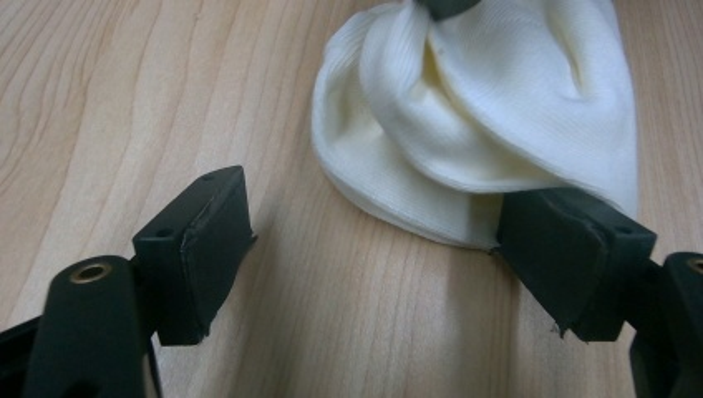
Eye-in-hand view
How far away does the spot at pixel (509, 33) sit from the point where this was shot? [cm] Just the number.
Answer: 7.4
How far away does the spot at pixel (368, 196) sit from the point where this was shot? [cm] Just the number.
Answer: 9.3
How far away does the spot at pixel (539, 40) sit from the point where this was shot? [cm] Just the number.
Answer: 7.4
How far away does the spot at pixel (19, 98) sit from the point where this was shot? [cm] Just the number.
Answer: 12.1
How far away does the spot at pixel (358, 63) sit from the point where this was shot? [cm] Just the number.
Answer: 8.8
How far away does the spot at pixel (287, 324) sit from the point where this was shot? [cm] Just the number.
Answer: 9.4
